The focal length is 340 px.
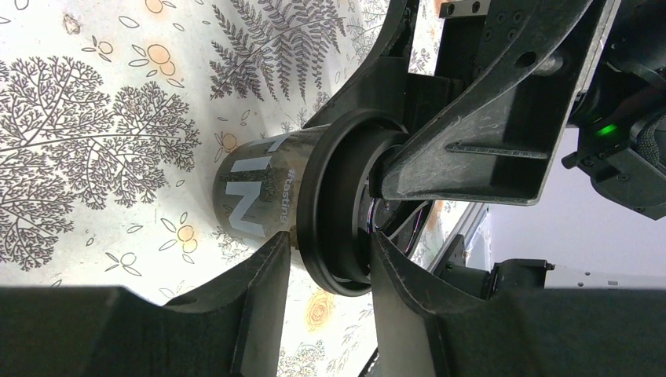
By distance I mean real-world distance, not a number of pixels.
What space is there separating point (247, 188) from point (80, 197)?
0.07m

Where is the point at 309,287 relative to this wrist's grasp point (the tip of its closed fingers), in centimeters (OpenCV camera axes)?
(-1.9, 6.1, 13.3)

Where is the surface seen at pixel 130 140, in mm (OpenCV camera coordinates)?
(-101, -26, 165)

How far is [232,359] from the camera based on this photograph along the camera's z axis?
0.06 metres

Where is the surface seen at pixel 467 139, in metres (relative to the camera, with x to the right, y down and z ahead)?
(0.058, -0.023, 0.148)

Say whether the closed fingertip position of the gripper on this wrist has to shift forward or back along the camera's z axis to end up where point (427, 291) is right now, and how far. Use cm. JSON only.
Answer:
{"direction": "back", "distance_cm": 6.9}

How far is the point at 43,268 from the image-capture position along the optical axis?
141 millimetres

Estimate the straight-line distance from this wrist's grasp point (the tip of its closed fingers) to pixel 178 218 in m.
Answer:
0.09

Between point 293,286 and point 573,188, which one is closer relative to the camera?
point 293,286

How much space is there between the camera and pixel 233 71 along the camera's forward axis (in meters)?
0.21

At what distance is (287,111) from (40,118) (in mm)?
146

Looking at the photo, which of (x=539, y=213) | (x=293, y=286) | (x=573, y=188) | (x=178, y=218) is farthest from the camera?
(x=539, y=213)

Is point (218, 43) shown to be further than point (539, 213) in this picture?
No

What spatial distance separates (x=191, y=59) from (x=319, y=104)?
11.4 cm

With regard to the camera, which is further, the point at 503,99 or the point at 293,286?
the point at 293,286

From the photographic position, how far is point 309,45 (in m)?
0.27

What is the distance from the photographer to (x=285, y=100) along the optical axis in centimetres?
24.8

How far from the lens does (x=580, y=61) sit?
5.38 inches

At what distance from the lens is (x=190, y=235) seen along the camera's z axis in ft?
0.64

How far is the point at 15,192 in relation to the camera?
0.435 feet

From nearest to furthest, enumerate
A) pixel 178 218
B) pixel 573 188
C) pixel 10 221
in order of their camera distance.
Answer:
1. pixel 10 221
2. pixel 178 218
3. pixel 573 188

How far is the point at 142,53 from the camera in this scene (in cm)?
16.8

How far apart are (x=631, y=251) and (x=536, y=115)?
28.33 inches

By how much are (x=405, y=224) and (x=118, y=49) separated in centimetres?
16.3

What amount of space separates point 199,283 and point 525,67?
7.83 inches

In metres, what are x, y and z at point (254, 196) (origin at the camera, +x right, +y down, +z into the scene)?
(-0.039, 0.002, 0.167)

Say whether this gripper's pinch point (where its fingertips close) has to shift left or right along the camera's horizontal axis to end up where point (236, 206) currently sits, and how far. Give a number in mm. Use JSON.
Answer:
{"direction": "left", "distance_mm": 51}
